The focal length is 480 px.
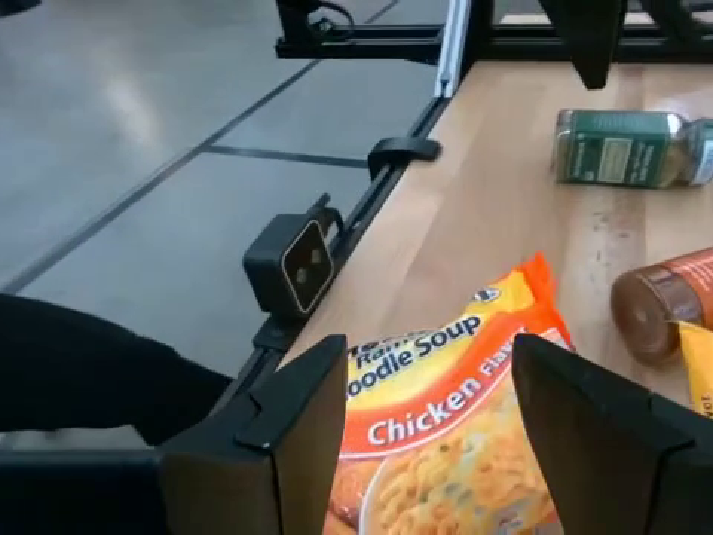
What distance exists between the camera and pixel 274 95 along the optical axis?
8.825 feet

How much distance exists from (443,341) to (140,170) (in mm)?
2326

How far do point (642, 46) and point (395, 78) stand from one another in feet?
7.579

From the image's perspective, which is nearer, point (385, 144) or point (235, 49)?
point (385, 144)

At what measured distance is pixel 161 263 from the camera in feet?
5.502

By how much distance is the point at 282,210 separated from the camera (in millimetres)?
1812

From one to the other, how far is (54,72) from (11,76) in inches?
13.16

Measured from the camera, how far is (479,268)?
0.988 ft

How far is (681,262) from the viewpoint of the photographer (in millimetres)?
221

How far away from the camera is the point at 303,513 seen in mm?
72

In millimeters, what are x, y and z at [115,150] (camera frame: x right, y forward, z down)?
(-1183, 2416, -573)

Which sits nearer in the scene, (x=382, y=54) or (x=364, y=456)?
(x=364, y=456)

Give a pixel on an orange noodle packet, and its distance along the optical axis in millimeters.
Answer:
(447,431), 166 millimeters

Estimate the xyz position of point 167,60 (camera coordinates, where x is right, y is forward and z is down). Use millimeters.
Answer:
(-1326, 3432, -1456)

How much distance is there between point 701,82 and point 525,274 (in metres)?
0.395

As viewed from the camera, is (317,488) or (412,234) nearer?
(317,488)

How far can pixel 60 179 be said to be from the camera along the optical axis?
89.54 inches

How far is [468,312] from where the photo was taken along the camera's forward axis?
0.193 m
